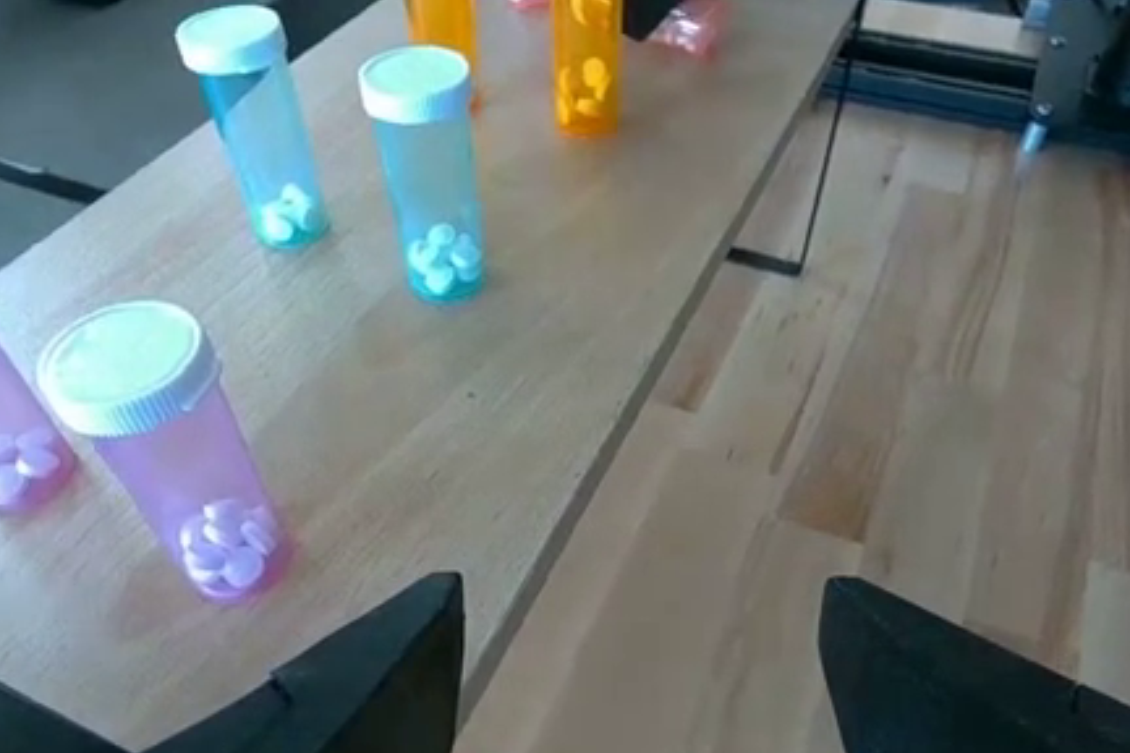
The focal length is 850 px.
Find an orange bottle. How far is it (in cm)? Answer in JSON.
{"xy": [571, 43], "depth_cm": 27.5}
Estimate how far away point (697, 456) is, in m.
0.40
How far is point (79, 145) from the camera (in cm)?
220.1
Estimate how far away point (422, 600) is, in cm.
9.5
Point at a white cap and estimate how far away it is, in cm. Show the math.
Pixel: (132, 369)
Edge pixels: (52, 406), (202, 331)
Apparent span = sqrt((202 - 52)^2 + (406 - 331)^2) = 168 px
Physical span ≈ 2.6 cm
Distance from the camera = focal length * physical span / apparent span = 850 * 2.6 / 168 = 13.2 cm
